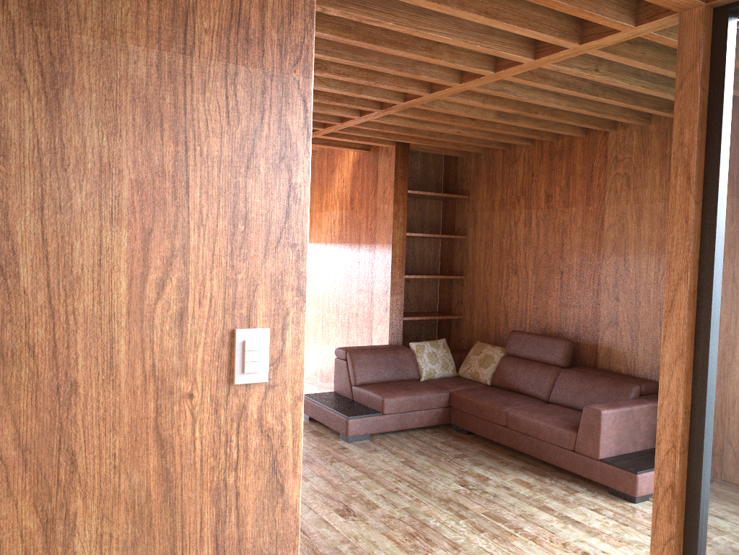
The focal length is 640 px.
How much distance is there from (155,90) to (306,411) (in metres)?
4.04

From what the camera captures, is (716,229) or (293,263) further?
(716,229)

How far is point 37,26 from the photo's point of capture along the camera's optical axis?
1209mm

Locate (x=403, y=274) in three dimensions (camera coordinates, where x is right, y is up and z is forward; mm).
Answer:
(212, 55, 5711)

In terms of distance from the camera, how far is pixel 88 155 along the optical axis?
127 cm

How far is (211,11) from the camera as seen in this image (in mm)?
1377

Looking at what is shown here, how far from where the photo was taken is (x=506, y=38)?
9.69ft

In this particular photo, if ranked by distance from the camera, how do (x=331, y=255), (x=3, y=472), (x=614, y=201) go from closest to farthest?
(x=3, y=472), (x=614, y=201), (x=331, y=255)

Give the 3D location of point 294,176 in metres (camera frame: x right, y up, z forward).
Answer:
(-0.20, 0.24, 1.50)

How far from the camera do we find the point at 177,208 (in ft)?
4.47

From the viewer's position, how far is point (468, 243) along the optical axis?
604 cm

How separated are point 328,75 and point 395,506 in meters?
2.34

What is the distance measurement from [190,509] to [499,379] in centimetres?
396

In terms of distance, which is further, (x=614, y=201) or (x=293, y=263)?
(x=614, y=201)

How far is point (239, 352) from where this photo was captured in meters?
1.44

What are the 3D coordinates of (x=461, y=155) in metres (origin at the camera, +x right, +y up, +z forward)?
(0.77, 1.18, 6.03)

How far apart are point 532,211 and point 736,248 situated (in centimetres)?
307

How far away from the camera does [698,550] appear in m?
2.40

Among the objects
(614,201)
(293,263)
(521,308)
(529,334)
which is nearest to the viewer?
(293,263)

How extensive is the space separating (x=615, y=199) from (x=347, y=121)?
6.63 feet

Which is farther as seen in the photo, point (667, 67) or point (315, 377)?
point (315, 377)

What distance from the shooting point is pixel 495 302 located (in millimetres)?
5724

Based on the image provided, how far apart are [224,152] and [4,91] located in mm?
423
